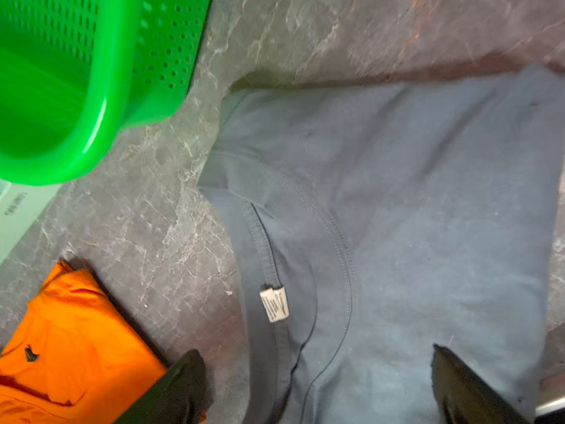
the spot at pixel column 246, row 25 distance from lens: 193 millimeters.
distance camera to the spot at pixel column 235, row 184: 195 millimeters.
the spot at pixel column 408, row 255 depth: 164 millimeters.
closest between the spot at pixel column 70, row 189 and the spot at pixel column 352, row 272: The spot at pixel column 352, row 272.
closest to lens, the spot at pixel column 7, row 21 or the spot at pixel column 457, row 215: The spot at pixel column 457, row 215.
